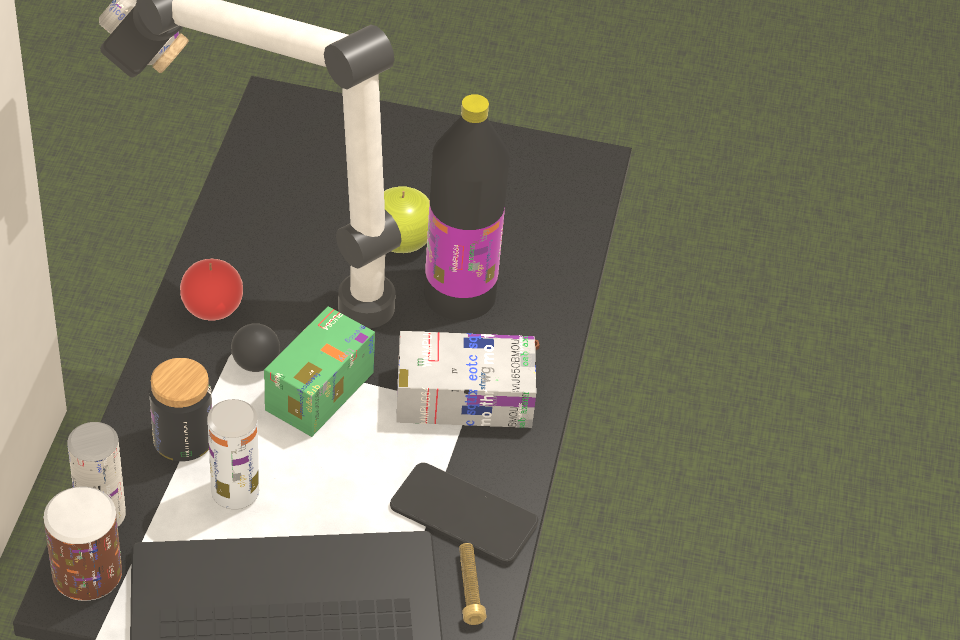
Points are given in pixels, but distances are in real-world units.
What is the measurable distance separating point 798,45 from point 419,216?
6.002ft

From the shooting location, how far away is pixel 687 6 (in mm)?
4276

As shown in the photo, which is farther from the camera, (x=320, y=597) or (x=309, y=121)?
(x=309, y=121)

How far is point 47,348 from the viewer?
3.300 meters

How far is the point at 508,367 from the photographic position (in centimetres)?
242.7

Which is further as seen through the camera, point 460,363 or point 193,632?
point 460,363

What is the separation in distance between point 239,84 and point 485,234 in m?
1.679

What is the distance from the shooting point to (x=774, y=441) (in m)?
3.523

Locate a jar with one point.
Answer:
[180, 409]

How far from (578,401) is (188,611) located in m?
1.411

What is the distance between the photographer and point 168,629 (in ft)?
7.283

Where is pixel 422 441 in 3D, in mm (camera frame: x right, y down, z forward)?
(-66, 139, 2427)

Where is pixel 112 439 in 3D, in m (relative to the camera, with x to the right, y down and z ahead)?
(-0.387, 0.126, 2.234)

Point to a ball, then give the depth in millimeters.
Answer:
(255, 347), 2441 millimeters

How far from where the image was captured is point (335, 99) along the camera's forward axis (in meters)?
2.813

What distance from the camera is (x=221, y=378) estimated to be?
8.111ft

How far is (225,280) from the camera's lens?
8.182 ft

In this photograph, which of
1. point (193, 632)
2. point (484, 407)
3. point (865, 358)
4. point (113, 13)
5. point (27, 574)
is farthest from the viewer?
point (865, 358)

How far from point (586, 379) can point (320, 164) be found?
99.1 cm
